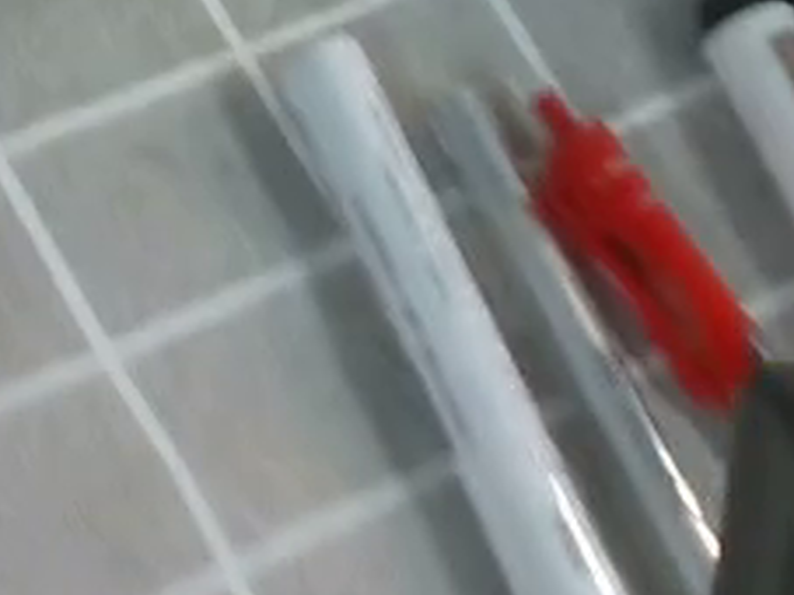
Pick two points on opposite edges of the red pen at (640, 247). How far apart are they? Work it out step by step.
Real size: about 1.6 cm
Opposite edges: (598, 279), (677, 220)
Apparent size = sqrt((677 - 598)^2 + (279 - 220)^2) = 99 px
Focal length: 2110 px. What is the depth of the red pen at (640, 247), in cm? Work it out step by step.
Depth = focal length * real size / apparent size = 2110 * 1.6 / 99 = 34.1 cm
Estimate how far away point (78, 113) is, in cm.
34.3
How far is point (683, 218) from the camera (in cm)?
35.5
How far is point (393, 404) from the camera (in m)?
0.329
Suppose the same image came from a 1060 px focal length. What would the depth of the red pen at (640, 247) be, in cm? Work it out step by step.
Depth = focal length * real size / apparent size = 1060 * 1.6 / 99 = 17.1 cm
